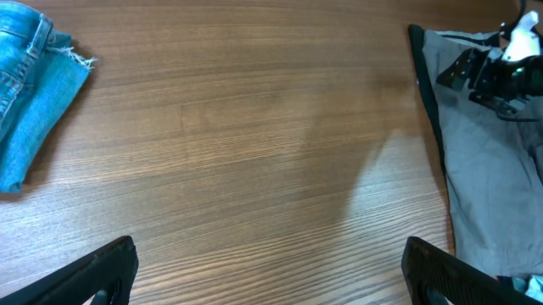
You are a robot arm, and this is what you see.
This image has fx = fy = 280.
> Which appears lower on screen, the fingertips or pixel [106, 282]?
Pixel [106, 282].
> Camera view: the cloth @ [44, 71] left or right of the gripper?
Left.
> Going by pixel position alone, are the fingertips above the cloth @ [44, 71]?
No.
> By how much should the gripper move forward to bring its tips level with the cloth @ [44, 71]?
Approx. 11.5 inches.
